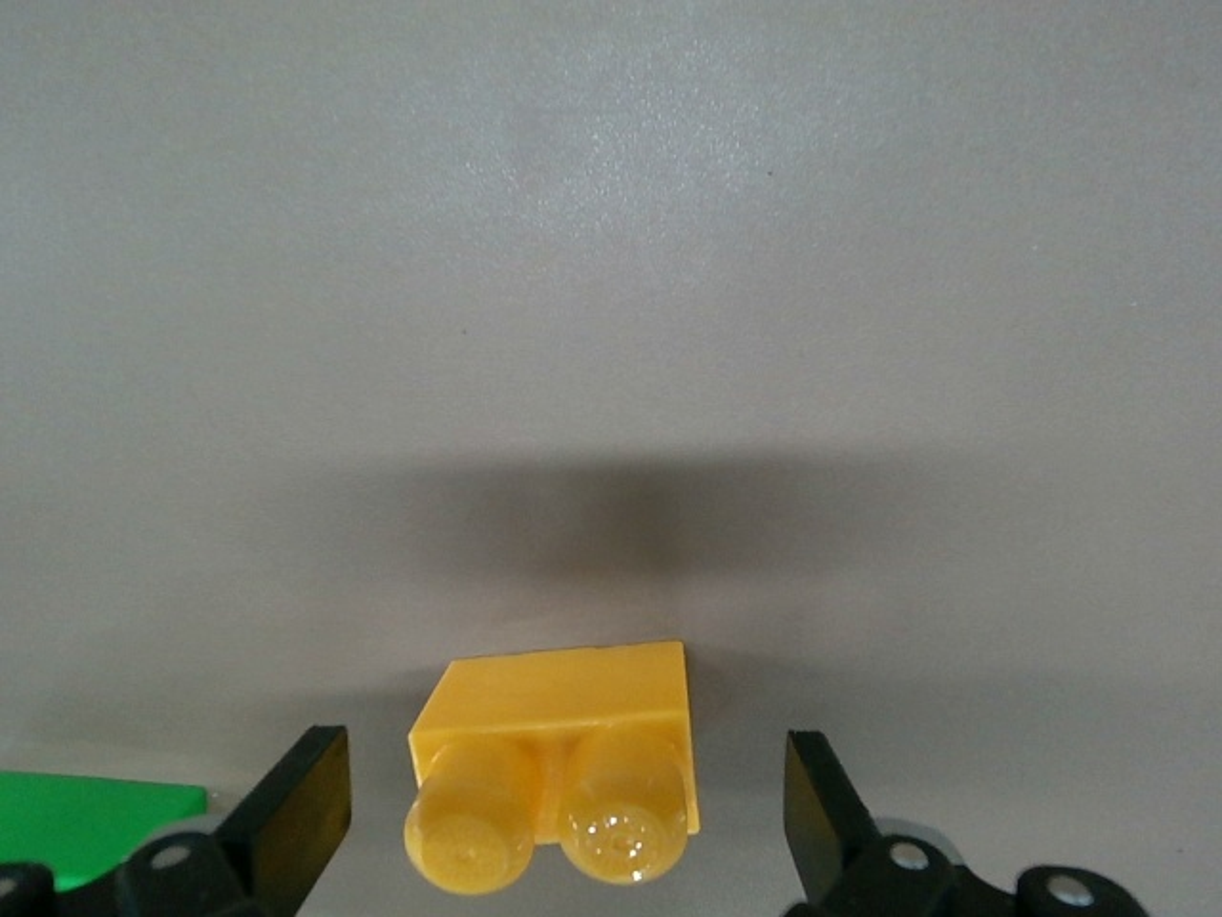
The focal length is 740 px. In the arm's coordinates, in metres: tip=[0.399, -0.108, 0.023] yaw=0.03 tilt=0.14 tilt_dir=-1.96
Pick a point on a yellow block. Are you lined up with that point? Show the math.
Yellow block: pixel (569, 705)
Where the gripper would land: (570, 746)
Offset right in the picture ≈ -0.001 m
Offset up in the picture ≈ 0.005 m
Picture right, in the arm's axes = (cos(yaw), sin(yaw)) = (cos(0.03), sin(0.03)) = (1.000, 0.030)
Picture up, in the arm's axes = (-sin(yaw), cos(yaw)) = (-0.030, 1.000)
Move = offset right · picture right + offset up · picture up = -0.001 · (1.000, 0.030) + 0.005 · (-0.030, 1.000) = (-0.001, 0.005) m
Target = tip + move = (0.399, -0.108) + (-0.001, 0.005) = (0.398, -0.103) m
Distance to move = √((-0.001)² + 0.005²) = 0.005 m
Lined up (within 0.02 m)? 0.005 < 0.02, so yes
